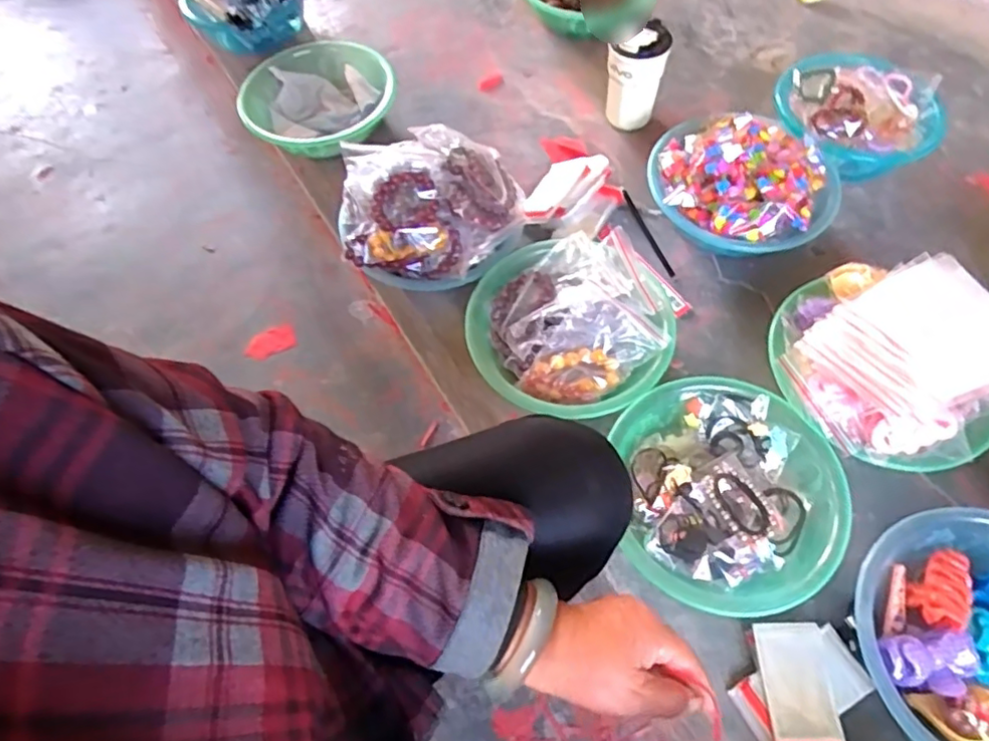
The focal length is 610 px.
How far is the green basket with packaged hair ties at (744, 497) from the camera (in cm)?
63.4
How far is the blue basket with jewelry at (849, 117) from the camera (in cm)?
87.5
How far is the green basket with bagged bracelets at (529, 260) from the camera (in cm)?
72.1
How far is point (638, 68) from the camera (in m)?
0.863
